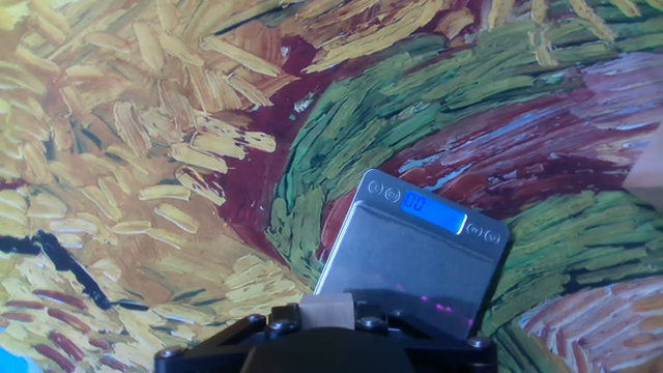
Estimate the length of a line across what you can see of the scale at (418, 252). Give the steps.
Real size ≈ 10.6 cm
Edges: (341, 229), (488, 291)
Size in pixels = √((488 - 341)² + (291 - 229)²) = 160 px
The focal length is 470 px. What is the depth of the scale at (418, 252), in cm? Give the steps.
Distance = focal length × real size / size in pixels = 470 × 10.6 / 160 = 31.1 cm
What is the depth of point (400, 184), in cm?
31.7
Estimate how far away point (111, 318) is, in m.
0.327
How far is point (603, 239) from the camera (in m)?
0.322
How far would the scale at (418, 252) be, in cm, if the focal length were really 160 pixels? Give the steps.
Distance = focal length × real size / size in pixels = 160 × 10.6 / 160 = 10.6 cm
